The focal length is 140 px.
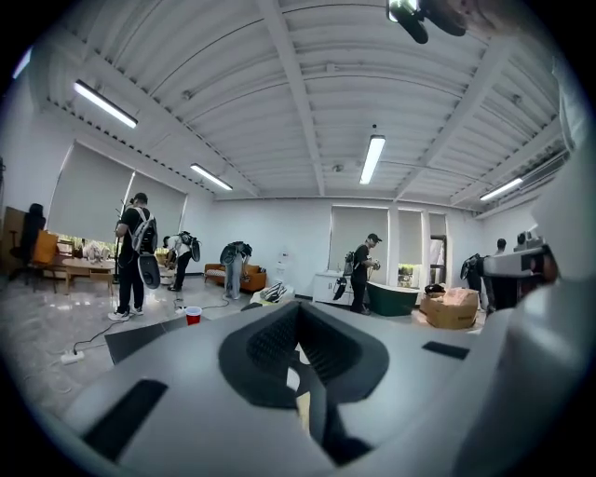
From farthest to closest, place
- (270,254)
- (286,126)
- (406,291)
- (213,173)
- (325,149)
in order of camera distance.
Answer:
(270,254)
(213,173)
(406,291)
(325,149)
(286,126)

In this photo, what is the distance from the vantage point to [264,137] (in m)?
1.937

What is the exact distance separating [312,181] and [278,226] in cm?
154.2

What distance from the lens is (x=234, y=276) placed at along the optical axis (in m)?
2.759

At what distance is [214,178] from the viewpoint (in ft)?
8.585

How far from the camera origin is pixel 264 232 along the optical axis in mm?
3970

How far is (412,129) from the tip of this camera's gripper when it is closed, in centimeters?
248.8

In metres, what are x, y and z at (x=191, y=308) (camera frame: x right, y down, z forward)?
(-0.498, 0.340, 0.510)

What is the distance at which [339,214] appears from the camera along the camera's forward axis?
12.117ft

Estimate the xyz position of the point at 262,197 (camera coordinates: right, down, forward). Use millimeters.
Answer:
(-1092, -1136, 3975)

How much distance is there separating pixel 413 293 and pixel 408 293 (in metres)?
0.144

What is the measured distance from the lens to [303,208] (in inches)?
152.78

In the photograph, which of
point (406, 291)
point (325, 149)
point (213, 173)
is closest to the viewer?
point (325, 149)

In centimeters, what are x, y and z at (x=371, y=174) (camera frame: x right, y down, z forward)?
(121.5, -103.2, 211.5)

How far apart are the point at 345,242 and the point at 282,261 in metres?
1.694

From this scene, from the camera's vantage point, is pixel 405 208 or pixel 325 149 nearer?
pixel 325 149

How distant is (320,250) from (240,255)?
77.09 inches

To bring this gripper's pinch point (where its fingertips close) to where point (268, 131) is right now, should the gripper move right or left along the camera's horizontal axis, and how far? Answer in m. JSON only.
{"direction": "left", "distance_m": 0.472}

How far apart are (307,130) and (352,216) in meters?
2.583

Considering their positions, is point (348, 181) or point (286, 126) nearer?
point (286, 126)

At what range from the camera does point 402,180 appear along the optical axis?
2620 mm

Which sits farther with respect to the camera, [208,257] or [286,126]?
[208,257]

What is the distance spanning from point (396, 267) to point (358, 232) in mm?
1354

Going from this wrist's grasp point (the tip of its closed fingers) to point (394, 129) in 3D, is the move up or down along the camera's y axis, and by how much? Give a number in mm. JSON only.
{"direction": "up", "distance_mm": 1523}

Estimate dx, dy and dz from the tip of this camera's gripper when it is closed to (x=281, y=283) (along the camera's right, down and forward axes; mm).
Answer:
(-353, 895, 2551)

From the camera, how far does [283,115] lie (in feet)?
4.958

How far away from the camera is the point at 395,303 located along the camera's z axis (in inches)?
94.09
